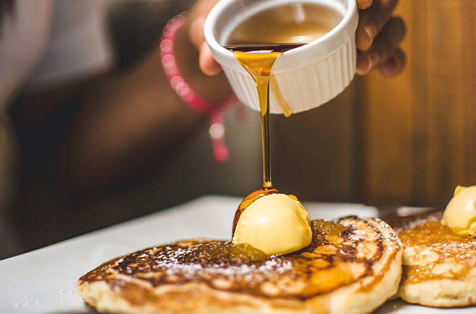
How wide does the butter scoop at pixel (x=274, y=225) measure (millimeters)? 29 mm.
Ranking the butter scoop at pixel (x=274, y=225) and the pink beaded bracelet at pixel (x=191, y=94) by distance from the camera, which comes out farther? The pink beaded bracelet.
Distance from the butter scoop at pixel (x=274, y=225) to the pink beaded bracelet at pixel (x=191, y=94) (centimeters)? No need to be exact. 15 cm.
